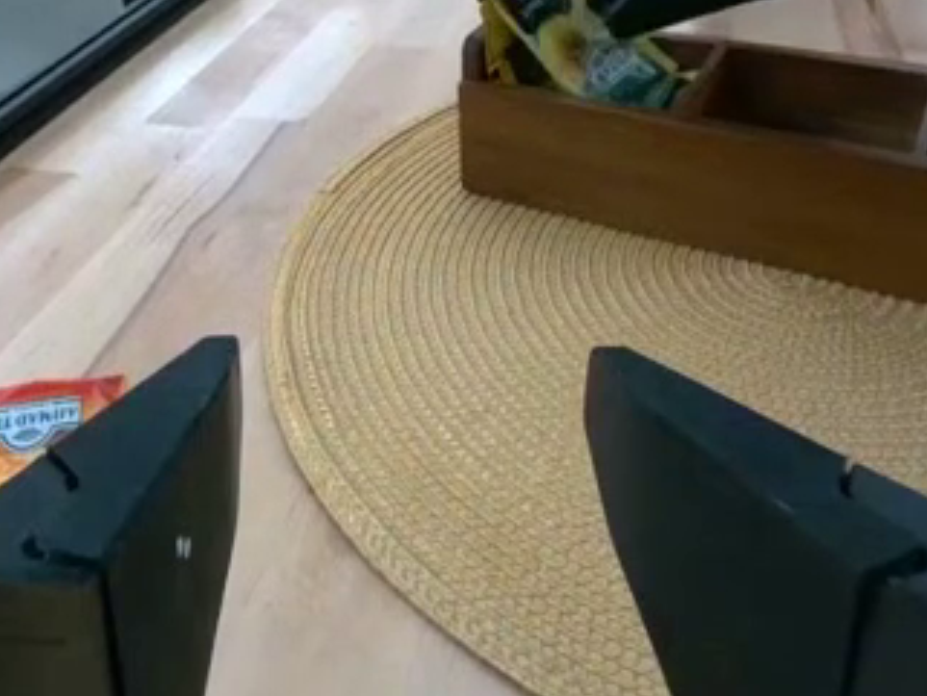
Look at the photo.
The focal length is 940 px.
- the long brown box at [853, 186] depth estimate: 29.7 centimetres.
- lateral correction for the long brown box at [853, 186]: Right.
